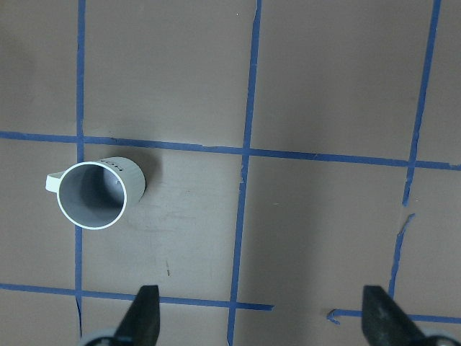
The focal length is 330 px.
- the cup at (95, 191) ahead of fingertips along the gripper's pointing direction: 13 inches
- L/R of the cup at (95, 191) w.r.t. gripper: left
